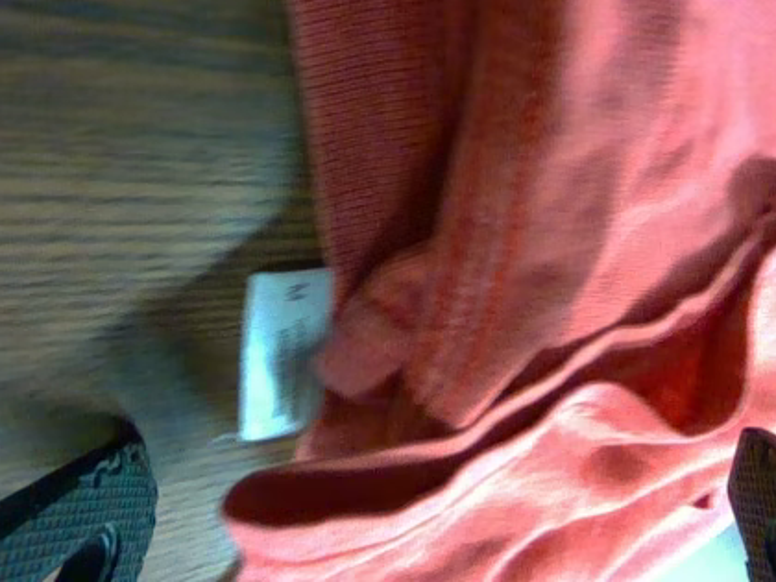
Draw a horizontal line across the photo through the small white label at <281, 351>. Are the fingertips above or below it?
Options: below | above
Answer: below
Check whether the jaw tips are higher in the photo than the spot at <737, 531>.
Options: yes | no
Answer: yes
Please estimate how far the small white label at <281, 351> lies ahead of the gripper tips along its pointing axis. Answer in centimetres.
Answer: 1.3 cm
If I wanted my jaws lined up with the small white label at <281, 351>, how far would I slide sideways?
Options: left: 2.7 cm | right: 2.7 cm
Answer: left: 2.7 cm
